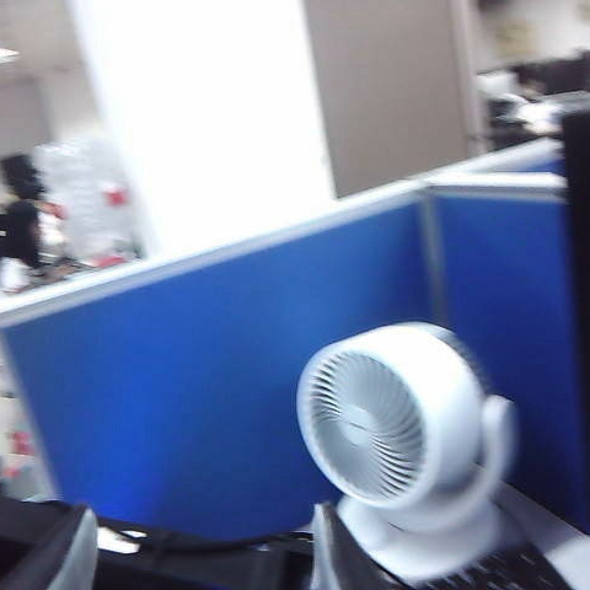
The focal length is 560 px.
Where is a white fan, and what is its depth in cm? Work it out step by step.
Pixel: (400, 417)
Endpoints: (335, 485), (508, 402)
Span in pixels = √((508 - 335)² + (485 - 402)²) = 192 px
Actual span ≈ 22.6 cm
Distance = focal length × actual span / span in pixels = 560 × 22.6 / 192 = 65.9 cm
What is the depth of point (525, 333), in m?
0.696
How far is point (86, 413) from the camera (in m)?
0.676
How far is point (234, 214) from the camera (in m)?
1.744
